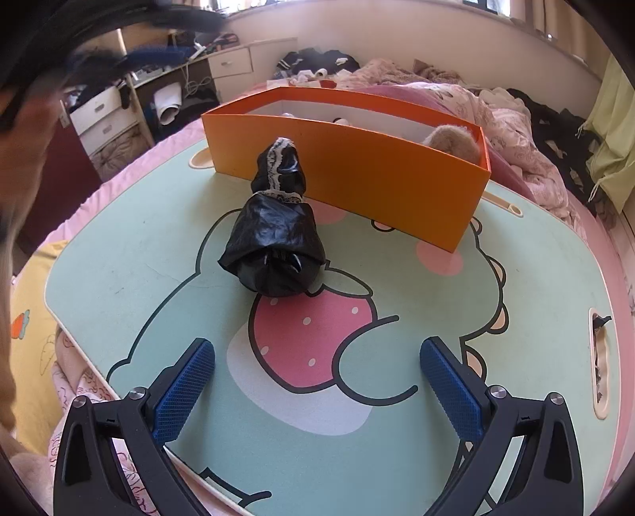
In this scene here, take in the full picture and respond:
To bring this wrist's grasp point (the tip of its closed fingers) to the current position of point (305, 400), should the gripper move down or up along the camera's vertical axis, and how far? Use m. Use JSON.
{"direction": "down", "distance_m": 0.022}

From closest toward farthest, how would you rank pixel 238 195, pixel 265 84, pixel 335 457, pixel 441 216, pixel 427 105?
1. pixel 335 457
2. pixel 441 216
3. pixel 238 195
4. pixel 427 105
5. pixel 265 84

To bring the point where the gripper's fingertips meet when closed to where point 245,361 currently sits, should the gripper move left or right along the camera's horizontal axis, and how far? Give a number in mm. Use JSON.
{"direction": "left", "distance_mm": 37}

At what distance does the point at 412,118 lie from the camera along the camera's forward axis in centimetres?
20.4

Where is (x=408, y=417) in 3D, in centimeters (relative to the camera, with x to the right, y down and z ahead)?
(4.1, 6.6, 9.3)

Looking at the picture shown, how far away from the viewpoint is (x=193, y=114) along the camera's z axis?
1249mm

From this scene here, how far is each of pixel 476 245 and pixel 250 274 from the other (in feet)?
0.535

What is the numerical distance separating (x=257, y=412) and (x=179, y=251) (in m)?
0.127

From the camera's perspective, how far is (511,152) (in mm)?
420

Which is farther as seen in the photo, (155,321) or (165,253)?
(165,253)

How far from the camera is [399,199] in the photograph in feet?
0.491

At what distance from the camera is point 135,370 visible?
0.346 feet

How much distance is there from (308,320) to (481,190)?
12.2 centimetres

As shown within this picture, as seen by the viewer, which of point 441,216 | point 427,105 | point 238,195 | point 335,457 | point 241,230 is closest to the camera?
point 335,457

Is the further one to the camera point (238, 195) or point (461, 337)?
point (238, 195)

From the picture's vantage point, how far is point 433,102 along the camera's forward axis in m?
0.287

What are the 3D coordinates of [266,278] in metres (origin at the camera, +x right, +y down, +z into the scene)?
(-0.023, 0.003, 0.110)

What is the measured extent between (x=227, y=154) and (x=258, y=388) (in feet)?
0.655

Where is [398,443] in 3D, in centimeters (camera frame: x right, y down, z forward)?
(3.6, 7.6, 8.5)

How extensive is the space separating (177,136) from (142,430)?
1.035 meters

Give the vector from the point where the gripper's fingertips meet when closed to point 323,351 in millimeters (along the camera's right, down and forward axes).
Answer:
(2, 2, -13)

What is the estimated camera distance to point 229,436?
8.8 centimetres

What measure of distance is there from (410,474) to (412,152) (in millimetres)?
163

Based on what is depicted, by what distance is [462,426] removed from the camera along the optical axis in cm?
6.2

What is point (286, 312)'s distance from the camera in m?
0.130

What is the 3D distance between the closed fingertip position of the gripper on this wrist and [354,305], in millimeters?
26
